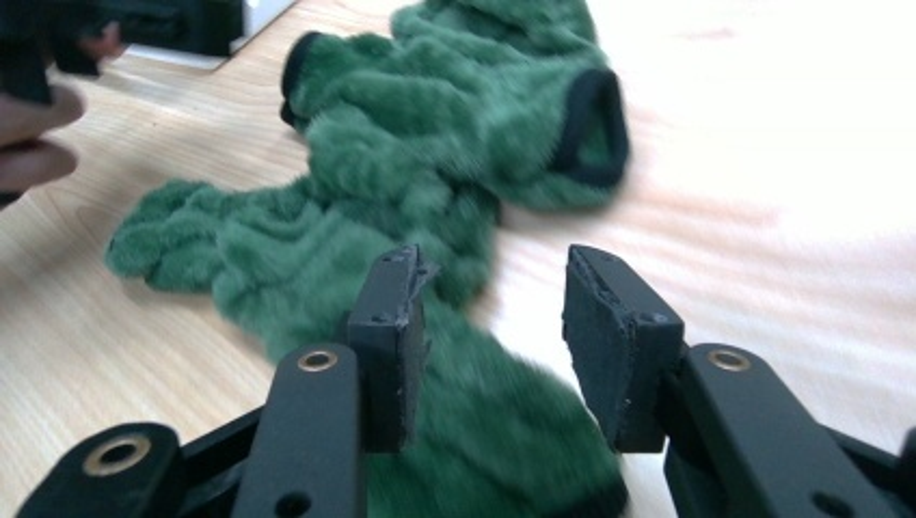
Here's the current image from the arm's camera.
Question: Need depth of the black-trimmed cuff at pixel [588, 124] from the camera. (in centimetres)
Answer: 17.5 cm

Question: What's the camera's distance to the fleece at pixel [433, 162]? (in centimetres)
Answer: 18.1 cm

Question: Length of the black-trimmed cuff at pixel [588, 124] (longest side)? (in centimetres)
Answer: 4.3 cm

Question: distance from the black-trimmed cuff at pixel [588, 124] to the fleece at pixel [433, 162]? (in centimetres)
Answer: 6.0 cm

